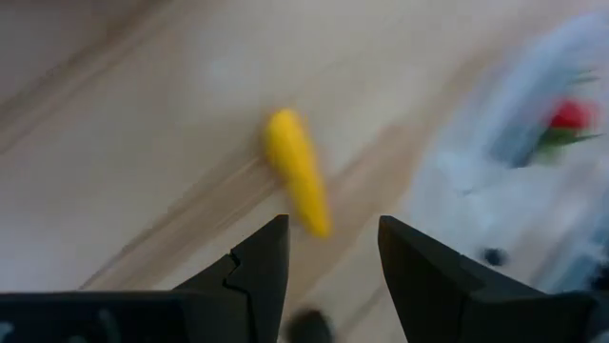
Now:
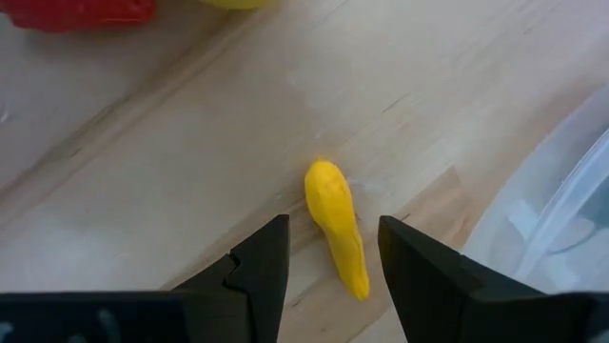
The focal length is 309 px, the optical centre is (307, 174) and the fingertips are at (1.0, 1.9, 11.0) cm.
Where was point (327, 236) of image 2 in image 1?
[290, 180]
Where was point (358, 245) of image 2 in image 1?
[319, 189]
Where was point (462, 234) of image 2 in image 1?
[405, 178]
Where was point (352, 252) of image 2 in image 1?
[313, 191]
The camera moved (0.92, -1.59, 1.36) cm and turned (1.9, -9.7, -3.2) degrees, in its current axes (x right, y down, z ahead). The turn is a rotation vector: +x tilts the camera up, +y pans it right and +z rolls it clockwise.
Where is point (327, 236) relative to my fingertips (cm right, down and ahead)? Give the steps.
Match in image 1: (290, 180)
Lens distortion: small
Corrected for the turn = (290, 180) rotated by (-1.9, 9.7, 3.2) degrees = (342, 191)
Parallax in y = 191 - 236 = -45 px
Pixels from centre = 191 - 174 = 17 px
Depth = (focal length * move down - pixels from centre * move ahead) / parallax = (309 * (-1.59) - 17 * 1.36) / (-45) = (-491.31 - 23.12) / (-45) = -514.43 / (-45) = 11.4 cm
Right of the camera = (x - centre x) * depth / focal length = (327 - 307) * 11.4 / 309 = 0.7 cm
Down from the camera = (y - centre y) * depth / focal length = (236 - 174) * 11.4 / 309 = 2.3 cm
From the fingertips = (right, down, depth) - fingertips = (0.7, 2.3, 11.4) - (1.0, 1.9, 11.0) = (-0.3, 0.4, 0.4) cm
Would the fingertips close on that exact spot? yes
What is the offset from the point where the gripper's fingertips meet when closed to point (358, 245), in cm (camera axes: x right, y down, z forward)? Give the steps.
Match in image 1: (319, 189)
Lens distortion: small
Corrected for the turn = (319, 189) rotated by (-1.9, 9.7, 3.2) degrees = (371, 202)
Parallax in y = 202 - 245 = -43 px
Pixels from centre = 202 - 174 = 28 px
Depth = (focal length * move down - pixels from centre * move ahead) / parallax = (309 * (-1.59) - 28 * 1.36) / (-43) = (-491.31 - 38.08) / (-43) = -529.39 / (-43) = 12.3 cm
Right of the camera = (x - centre x) * depth / focal length = (358 - 307) * 12.3 / 309 = 2.0 cm
Down from the camera = (y - centre y) * depth / focal length = (245 - 174) * 12.3 / 309 = 2.8 cm
From the fingertips = (right, down, depth) - fingertips = (2.0, 2.8, 12.3) - (1.0, 1.9, 11.0) = (1.0, 0.9, 1.3) cm
Would the fingertips close on that exact spot? maybe
